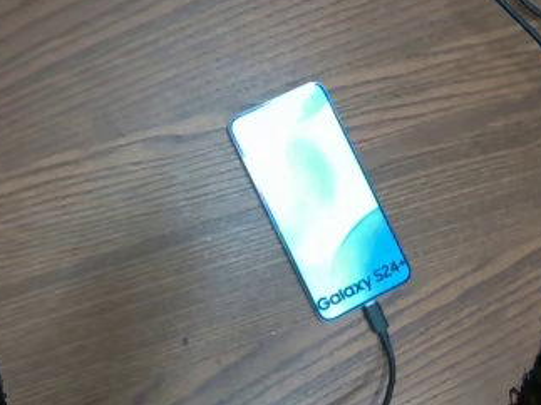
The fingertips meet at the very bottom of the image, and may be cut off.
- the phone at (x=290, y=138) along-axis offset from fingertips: 29.3 cm
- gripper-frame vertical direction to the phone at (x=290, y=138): Down
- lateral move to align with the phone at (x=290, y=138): Right: 1.4 cm
